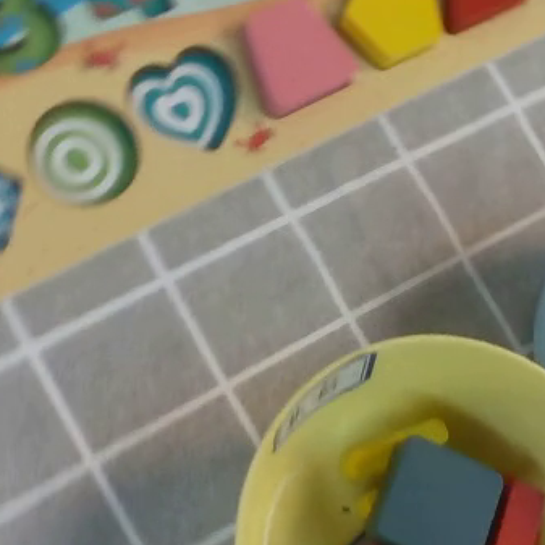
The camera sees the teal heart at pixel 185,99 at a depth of 13 inches.
